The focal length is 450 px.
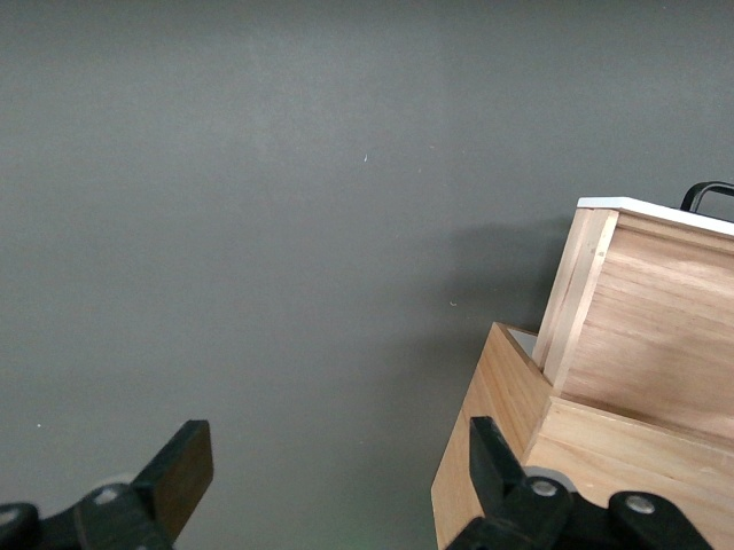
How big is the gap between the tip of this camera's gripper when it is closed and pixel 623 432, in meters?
0.290

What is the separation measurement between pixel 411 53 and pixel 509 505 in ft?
1.639

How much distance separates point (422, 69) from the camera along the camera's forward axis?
0.499 metres

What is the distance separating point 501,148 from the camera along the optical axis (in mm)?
514

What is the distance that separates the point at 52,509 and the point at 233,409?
337mm

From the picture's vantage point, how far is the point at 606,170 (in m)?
0.514

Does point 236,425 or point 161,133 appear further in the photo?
point 236,425

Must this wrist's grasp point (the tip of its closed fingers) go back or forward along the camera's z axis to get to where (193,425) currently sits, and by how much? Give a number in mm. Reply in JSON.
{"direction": "back", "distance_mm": 19}

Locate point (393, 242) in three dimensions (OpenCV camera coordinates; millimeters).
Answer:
(29, -46, 544)

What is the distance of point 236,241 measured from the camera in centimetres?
55.3

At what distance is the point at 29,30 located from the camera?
20.01 inches

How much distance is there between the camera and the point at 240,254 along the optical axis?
1.826 ft

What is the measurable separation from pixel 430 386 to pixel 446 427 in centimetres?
6.5

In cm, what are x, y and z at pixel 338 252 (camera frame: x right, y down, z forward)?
(-3.9, -3.4, 55.0)

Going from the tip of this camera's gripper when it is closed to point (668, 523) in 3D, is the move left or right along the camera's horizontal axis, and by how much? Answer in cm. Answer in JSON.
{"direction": "right", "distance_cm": 7.2}

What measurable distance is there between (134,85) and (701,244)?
0.615 metres

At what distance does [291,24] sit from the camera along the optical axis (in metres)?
0.494

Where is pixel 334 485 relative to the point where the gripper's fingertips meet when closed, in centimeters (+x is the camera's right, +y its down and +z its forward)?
(-4.1, 22.9, 46.3)

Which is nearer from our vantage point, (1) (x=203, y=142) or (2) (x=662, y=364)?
(2) (x=662, y=364)

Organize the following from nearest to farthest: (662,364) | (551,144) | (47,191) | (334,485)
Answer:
(662,364)
(551,144)
(47,191)
(334,485)

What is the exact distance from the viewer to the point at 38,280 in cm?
57.8

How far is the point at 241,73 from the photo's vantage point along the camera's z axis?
50.8cm

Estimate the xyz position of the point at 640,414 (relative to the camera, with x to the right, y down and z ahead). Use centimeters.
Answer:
(27.3, 13.6, 44.6)

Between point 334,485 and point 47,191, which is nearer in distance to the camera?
point 47,191

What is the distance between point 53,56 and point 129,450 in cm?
51.9

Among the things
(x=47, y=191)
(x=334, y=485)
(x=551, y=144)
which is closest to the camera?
(x=551, y=144)

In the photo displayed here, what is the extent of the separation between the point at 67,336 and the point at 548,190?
0.649 m
